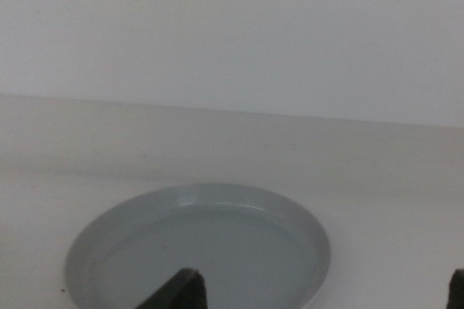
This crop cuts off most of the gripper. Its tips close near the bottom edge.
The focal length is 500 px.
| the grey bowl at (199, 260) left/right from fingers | 9 cm left |
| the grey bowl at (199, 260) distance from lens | 39 cm |
